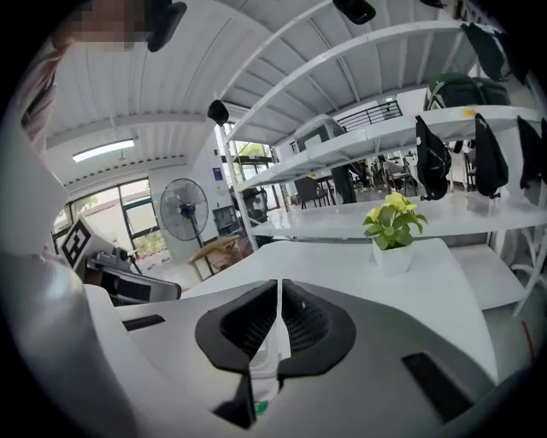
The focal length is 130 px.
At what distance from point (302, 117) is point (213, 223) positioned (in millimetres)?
3630

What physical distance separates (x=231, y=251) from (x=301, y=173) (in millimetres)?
907

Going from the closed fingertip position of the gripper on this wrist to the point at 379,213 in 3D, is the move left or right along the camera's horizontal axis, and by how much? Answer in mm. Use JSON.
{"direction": "right", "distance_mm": 194}

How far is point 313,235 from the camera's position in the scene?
0.665m

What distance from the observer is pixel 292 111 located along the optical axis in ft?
2.580

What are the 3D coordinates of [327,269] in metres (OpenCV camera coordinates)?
(0.123, 0.129, 0.302)

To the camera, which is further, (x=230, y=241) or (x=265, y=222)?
(x=265, y=222)

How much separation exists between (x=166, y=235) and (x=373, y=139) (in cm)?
396.7

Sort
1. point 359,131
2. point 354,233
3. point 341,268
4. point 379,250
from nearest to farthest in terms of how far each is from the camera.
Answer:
point 379,250 < point 341,268 < point 359,131 < point 354,233

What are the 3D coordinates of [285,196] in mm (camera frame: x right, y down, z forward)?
(71, -245, 1447)

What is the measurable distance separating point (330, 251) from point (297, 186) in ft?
6.080

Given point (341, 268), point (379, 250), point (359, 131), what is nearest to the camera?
point (379, 250)

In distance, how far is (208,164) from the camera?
3789 millimetres

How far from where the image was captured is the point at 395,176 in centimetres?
183.6

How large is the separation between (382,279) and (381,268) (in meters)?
0.029

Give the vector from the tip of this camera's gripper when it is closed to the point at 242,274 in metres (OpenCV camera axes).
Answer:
(-0.111, 0.129, 0.284)

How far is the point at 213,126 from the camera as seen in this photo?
83.19 inches

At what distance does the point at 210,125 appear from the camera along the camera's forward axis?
2.093m

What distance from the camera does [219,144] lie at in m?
4.062

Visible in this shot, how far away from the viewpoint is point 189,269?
2.229m

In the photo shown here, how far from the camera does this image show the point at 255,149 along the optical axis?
528.6cm

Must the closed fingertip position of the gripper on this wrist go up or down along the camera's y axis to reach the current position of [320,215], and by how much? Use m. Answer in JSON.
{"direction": "up", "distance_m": 0.073}

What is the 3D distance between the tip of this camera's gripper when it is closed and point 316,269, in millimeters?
250

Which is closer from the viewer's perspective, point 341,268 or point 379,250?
point 379,250

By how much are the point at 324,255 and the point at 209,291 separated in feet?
1.178

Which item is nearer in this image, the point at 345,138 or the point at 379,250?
the point at 379,250

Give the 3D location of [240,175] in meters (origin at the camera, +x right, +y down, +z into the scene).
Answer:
(-1.475, -1.630, 4.749)
